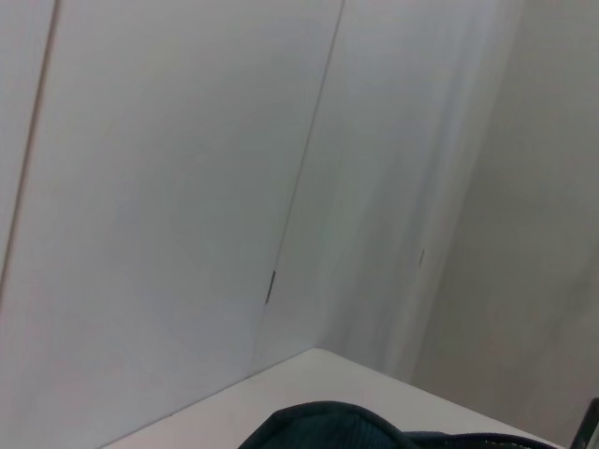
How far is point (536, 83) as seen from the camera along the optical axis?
164.1 cm

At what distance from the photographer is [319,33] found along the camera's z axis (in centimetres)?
63.8

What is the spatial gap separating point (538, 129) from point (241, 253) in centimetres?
130.4

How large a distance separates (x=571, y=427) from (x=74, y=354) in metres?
1.618

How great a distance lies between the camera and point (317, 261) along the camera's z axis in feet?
2.728

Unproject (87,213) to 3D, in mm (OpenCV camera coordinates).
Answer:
(-147, -10, 411)

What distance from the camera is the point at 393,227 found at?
111.9 cm

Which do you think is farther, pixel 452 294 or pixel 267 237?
pixel 452 294

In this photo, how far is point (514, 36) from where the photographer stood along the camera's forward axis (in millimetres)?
1640

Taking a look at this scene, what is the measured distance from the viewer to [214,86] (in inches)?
19.66

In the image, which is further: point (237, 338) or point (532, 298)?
point (532, 298)

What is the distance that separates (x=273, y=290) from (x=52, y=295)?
356 mm

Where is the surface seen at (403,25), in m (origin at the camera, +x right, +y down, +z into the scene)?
(0.164, -0.299, 0.851)

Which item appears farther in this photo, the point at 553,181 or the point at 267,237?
the point at 553,181

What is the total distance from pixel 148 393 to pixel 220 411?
11.4cm

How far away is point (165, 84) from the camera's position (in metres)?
0.444

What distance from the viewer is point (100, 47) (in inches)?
14.97

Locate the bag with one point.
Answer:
(323, 426)
